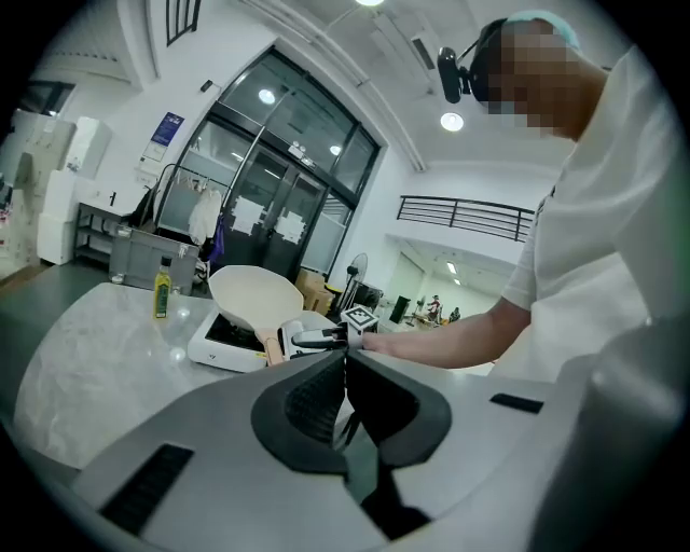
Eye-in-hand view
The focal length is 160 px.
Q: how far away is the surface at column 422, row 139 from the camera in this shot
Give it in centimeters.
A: 318.2cm
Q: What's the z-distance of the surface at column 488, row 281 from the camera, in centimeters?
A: 421.0cm
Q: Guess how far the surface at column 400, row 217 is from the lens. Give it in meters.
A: 4.315m
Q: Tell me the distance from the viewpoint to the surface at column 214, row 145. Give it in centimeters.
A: 166.1cm
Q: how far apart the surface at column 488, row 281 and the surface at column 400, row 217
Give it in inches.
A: 141.4in
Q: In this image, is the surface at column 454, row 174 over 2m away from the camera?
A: Yes
